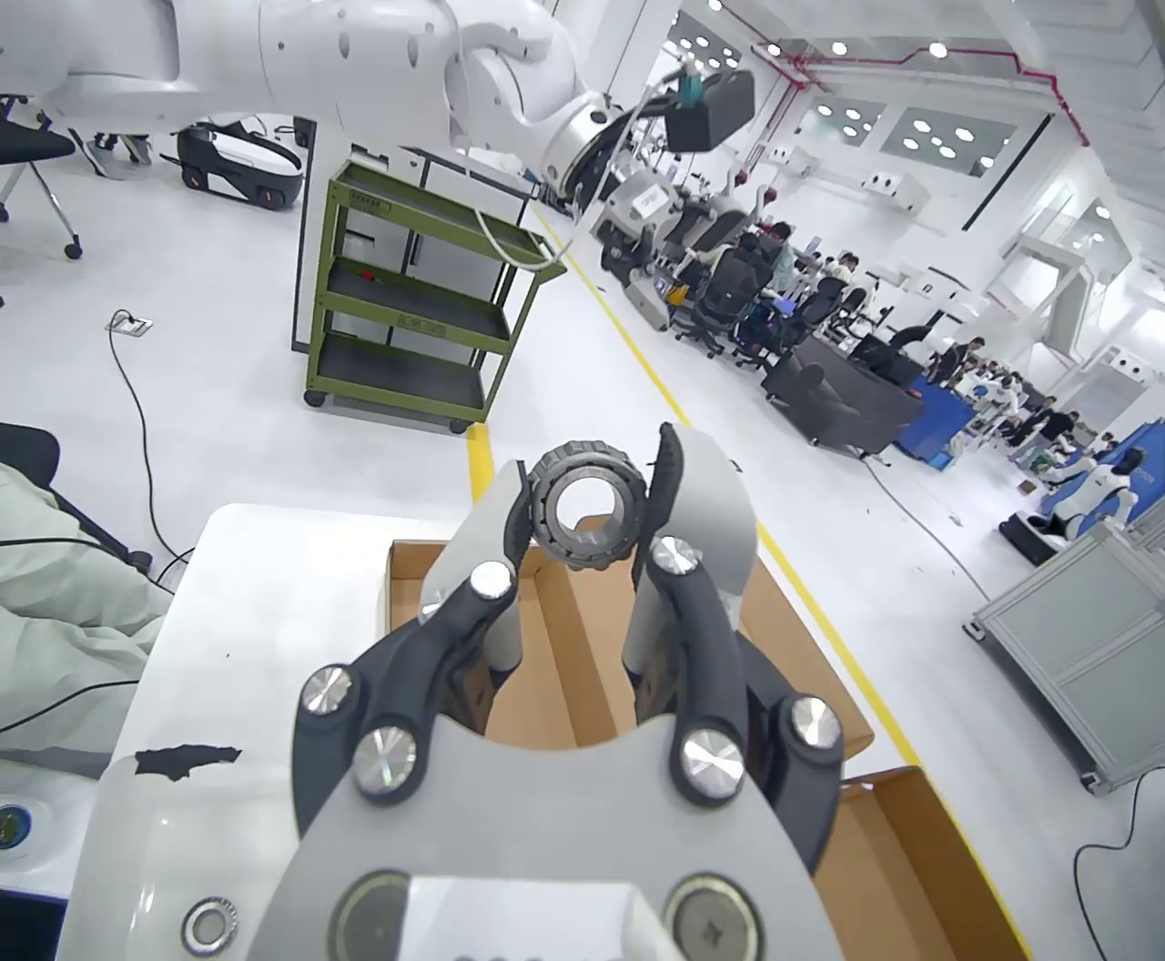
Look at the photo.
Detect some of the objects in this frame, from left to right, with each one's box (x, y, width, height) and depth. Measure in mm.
1. white humanoid robot: [0, 0, 842, 961]; 50 mm
2. grey metal cabinet: [292, 126, 241, 237]; 1501 mm
3. green utility cart: [304, 160, 261, 273]; 1539 mm
4. brown cardboard box: [386, 541, 642, 420]; 300 mm
5. small metal ring: [664, 874, 99, 87]; 46 mm
6. black office chair: [673, 249, 90, 110]; 3491 mm
7. dark grey sofa: [762, 337, 162, 119]; 2886 mm
8. black office chair: [766, 277, 80, 86]; 3439 mm

